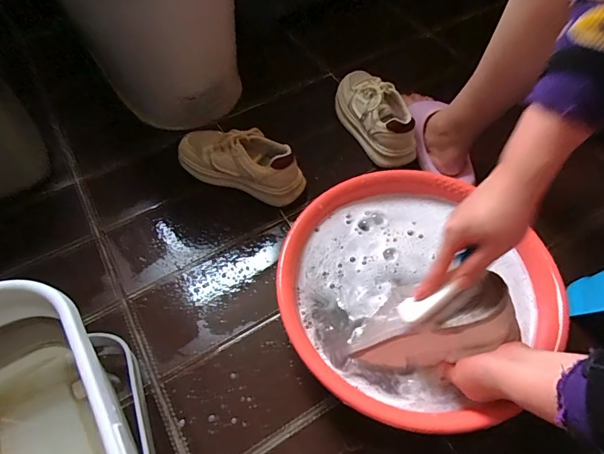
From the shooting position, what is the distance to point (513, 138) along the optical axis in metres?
0.369

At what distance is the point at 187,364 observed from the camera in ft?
1.940

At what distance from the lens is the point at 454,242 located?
409 millimetres

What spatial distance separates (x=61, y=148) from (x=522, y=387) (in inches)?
34.49

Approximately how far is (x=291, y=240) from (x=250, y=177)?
0.201 meters

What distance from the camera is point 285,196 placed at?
720 millimetres

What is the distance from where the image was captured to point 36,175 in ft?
2.657

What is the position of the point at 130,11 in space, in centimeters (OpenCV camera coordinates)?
(-25.4, -31.9, 59.7)

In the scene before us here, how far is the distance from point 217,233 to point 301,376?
29.3 centimetres

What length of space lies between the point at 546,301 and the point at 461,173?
0.315 m

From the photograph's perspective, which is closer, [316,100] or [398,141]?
[398,141]

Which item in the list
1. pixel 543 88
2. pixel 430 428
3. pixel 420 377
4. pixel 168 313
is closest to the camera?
pixel 543 88

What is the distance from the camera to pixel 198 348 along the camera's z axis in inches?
23.75

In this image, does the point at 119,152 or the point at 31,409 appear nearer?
the point at 31,409

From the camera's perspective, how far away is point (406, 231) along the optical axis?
1.981ft

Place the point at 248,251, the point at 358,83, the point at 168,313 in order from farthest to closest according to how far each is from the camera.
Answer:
1. the point at 358,83
2. the point at 248,251
3. the point at 168,313

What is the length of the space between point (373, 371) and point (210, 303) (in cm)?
28.0

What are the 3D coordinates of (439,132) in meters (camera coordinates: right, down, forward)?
(0.251, -0.172, 0.734)

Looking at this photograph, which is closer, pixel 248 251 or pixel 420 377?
pixel 420 377

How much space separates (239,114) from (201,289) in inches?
16.43

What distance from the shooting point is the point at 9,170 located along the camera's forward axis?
774 mm

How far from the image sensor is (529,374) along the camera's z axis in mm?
366

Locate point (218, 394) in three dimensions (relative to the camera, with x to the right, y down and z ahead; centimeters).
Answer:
(-11.8, 23.6, 56.8)
